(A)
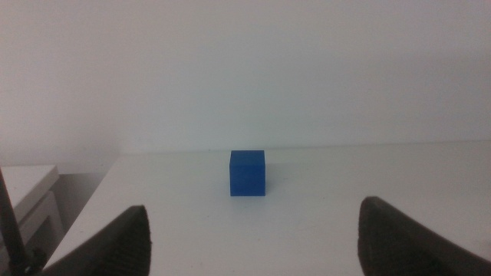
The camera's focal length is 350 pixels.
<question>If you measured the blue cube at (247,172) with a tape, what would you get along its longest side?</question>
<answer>I'd put the blue cube at (247,172) at 7.0 cm.</answer>
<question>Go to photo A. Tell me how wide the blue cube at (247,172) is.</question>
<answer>It measures about 5.0 cm.</answer>
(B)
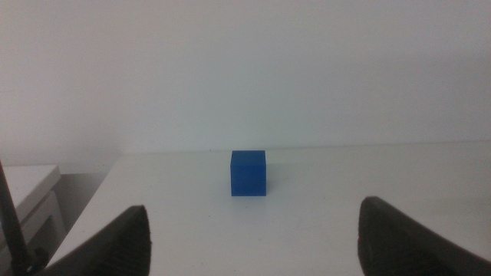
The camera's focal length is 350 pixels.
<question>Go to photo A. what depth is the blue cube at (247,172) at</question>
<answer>Approximately 48.6 cm.</answer>
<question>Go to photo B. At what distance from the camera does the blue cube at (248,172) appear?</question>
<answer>Roughly 48.7 cm from the viewpoint.</answer>
